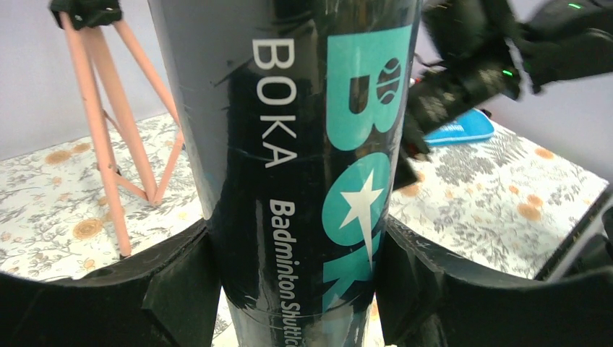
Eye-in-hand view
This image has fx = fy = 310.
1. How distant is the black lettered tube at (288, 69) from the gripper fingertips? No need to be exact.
10cm
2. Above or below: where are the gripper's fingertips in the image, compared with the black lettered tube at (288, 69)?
below
